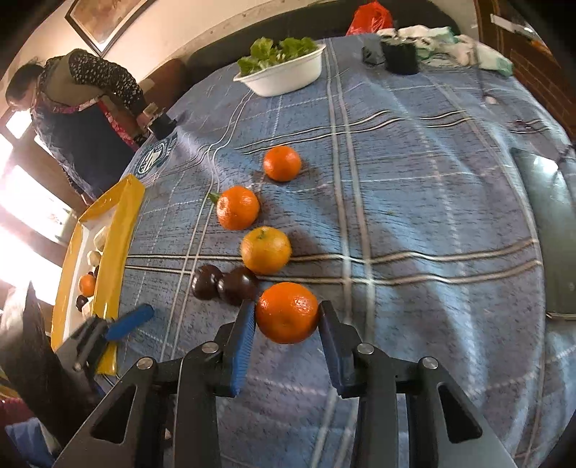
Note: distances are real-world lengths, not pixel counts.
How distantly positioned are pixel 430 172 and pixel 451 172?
0.020 metres

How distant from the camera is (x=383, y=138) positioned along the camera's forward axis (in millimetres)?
174

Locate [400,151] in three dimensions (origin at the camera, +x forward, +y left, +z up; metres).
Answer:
(0.161, -0.101, 0.084)

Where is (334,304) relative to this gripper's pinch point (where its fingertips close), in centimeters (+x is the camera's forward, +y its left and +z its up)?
(0.3, -3.0, 0.2)

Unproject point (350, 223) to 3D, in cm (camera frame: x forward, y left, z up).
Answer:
(15.4, -4.7, 1.8)

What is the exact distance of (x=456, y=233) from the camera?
4.73 inches

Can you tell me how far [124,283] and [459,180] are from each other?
1.262ft

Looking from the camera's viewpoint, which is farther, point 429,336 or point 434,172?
point 434,172

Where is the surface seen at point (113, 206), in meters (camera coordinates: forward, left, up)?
(0.343, 0.346, 0.083)

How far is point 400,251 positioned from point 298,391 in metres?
0.109

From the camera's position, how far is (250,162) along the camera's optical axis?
0.729 ft

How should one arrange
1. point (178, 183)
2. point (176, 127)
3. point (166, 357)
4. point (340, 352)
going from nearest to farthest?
point (340, 352) → point (166, 357) → point (178, 183) → point (176, 127)

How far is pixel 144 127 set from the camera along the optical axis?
24.56 inches

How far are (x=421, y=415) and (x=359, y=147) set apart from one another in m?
0.201

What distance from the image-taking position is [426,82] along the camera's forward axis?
0.188 meters

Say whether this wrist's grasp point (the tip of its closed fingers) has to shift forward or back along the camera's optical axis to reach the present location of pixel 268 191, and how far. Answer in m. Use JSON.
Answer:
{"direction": "forward", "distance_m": 0.053}

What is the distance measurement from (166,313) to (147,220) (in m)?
0.160

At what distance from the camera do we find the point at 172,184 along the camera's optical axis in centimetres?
28.3

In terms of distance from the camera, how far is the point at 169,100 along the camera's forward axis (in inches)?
47.57

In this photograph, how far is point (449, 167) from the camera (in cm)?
13.7

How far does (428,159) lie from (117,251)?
0.371m

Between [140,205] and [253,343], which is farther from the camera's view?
[140,205]

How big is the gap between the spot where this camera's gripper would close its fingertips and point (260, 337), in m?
0.035

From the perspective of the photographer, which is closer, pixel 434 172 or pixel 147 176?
pixel 434 172

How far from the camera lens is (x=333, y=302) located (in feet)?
0.435

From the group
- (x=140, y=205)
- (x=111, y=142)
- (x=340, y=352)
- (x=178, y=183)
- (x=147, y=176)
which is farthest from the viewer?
(x=111, y=142)

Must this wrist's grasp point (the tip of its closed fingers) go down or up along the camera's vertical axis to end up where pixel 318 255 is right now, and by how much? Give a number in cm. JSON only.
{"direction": "up", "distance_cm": 3.1}
